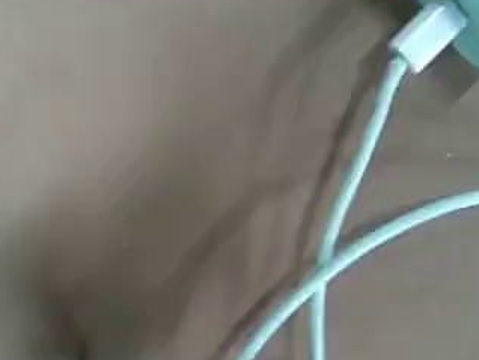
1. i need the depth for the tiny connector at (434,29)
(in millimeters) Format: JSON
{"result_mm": 135}
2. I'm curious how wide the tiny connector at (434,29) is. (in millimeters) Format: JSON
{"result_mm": 10}
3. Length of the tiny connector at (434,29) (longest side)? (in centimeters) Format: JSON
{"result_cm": 1.8}
